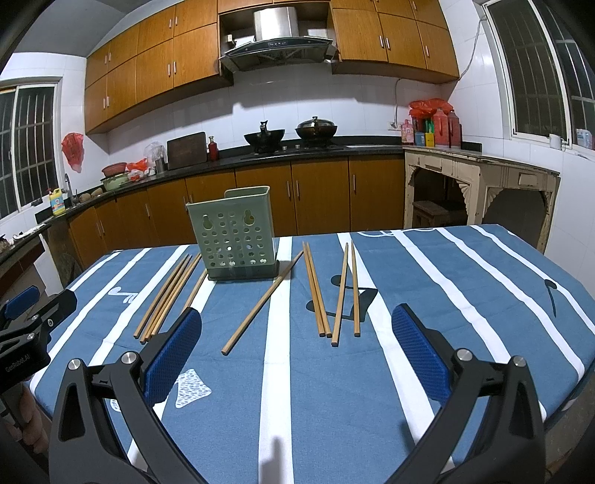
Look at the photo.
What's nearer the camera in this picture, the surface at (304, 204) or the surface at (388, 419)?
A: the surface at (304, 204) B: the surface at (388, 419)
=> B: the surface at (388, 419)
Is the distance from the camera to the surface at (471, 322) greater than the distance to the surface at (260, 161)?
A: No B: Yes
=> A: No
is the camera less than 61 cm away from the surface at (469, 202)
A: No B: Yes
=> A: No
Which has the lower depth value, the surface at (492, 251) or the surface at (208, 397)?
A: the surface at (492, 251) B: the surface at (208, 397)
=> B: the surface at (208, 397)
